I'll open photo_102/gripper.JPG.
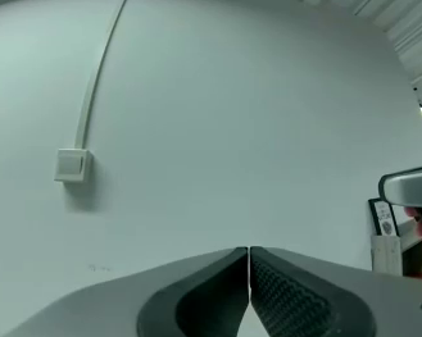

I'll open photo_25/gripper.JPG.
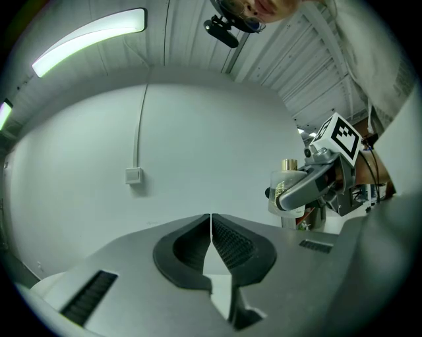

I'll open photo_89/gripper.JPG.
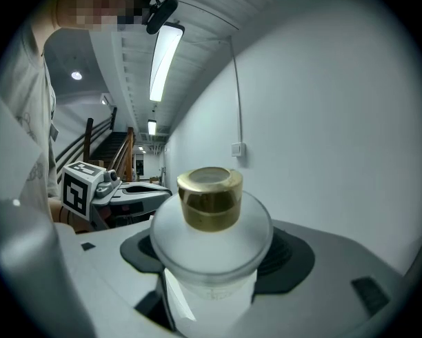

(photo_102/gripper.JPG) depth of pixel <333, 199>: 62 centimetres
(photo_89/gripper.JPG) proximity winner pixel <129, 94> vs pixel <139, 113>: pixel <129, 94>
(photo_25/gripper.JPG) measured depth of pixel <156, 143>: 58 centimetres
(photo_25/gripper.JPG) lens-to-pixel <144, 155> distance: 54 centimetres
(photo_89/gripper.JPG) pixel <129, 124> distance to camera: 236 centimetres
